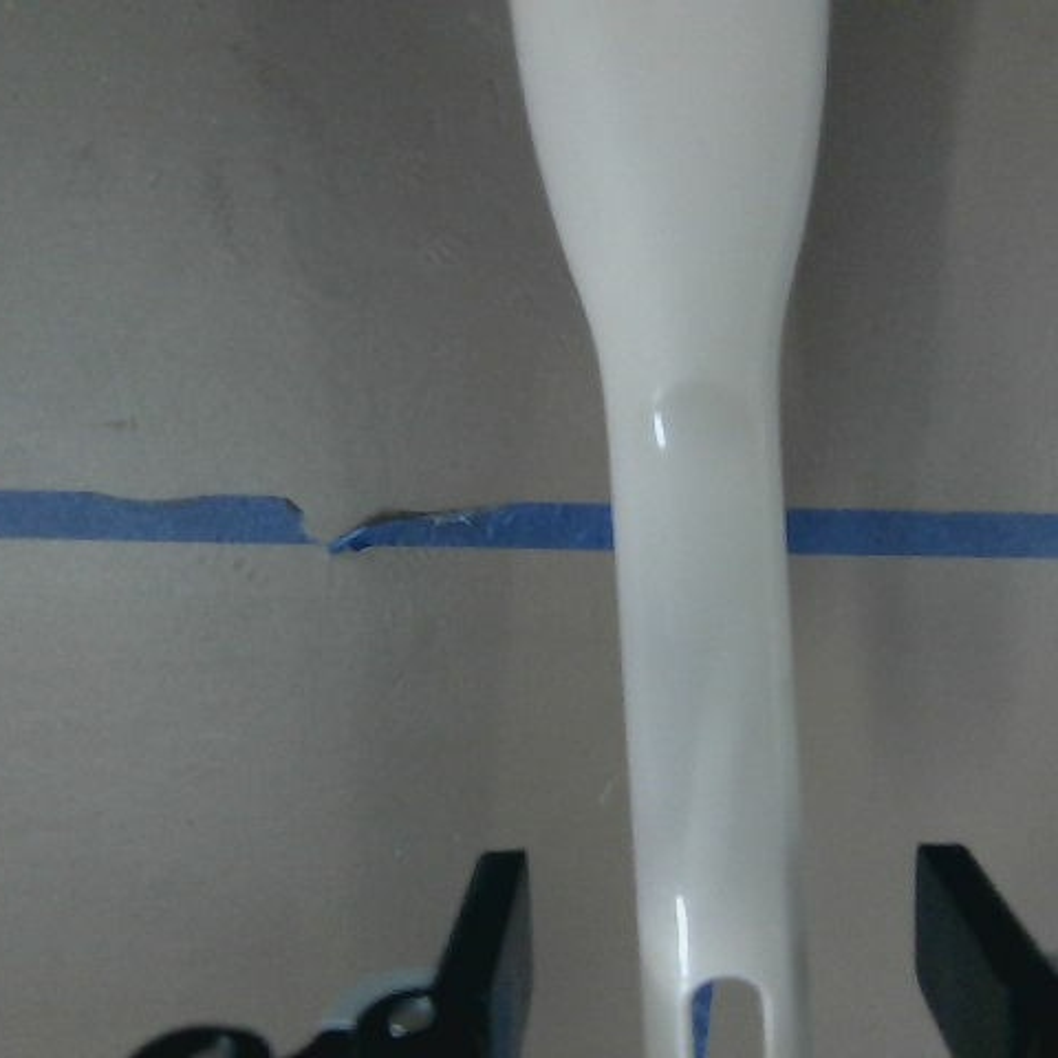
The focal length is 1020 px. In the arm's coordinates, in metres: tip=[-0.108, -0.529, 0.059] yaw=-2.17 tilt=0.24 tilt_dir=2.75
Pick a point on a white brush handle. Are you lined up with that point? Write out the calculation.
White brush handle: at (697, 441)
Where the gripper would land: (719, 900)
Error right in the picture: about -0.003 m
Error up in the picture: about 0.074 m
Picture right, in the arm's axes = (cos(yaw), sin(yaw)) = (cos(-2.17), sin(-2.17)) = (-0.564, -0.826)
Picture up, in the arm's axes = (-sin(yaw), cos(yaw)) = (0.826, -0.564)
Move = error right * picture right + error up * picture up = -0.003 * (-0.564, -0.826) + 0.074 * (0.826, -0.564) = (0.063, -0.039) m
Target = tip + move = (-0.108, -0.529) + (0.063, -0.039) = (-0.045, -0.568) m
Length of the move = sqrt(0.063^2 + (-0.039)^2) = 0.074 m
Lined up (within 0.02 m)? 0.074 >= 0.02, so no
